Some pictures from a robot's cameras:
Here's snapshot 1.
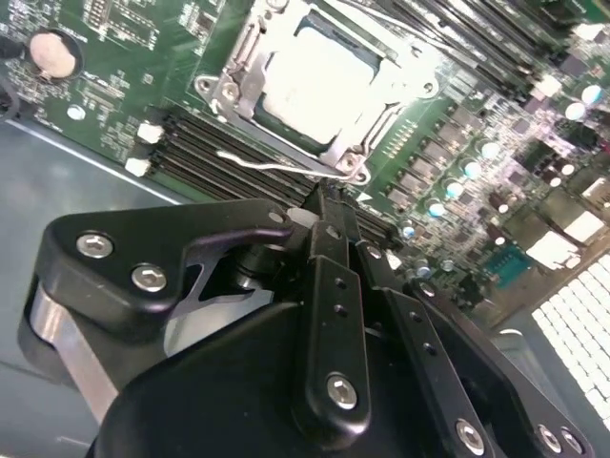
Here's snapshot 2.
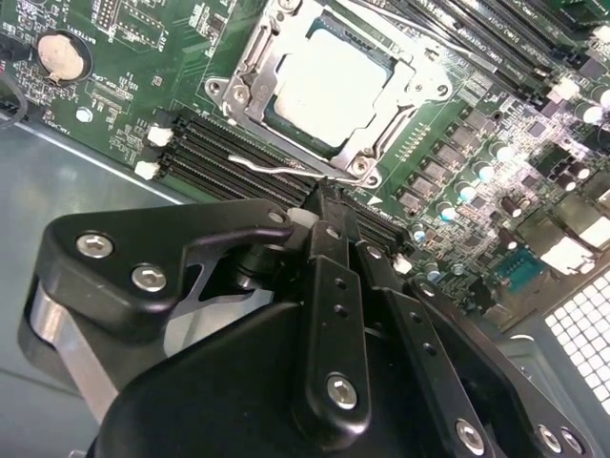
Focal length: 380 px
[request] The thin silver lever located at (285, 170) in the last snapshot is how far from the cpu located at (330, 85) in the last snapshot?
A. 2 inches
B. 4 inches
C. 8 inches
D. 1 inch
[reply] A. 2 inches
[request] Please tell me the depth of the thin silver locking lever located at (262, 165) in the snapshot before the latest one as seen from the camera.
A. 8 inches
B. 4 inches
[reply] A. 8 inches
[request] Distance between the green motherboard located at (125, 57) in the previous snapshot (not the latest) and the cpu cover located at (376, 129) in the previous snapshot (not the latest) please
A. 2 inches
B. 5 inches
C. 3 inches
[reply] B. 5 inches
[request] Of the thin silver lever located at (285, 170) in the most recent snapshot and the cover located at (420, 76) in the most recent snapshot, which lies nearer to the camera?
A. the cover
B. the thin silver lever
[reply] A. the cover
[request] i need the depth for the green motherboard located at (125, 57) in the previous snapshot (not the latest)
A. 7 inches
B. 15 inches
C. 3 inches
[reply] A. 7 inches
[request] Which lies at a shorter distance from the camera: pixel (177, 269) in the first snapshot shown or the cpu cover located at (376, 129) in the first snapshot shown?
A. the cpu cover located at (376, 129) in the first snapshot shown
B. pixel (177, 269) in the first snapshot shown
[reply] B. pixel (177, 269) in the first snapshot shown
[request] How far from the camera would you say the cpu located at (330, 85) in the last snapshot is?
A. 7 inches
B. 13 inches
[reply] A. 7 inches
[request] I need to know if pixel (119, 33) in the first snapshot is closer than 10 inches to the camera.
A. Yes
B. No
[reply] A. Yes
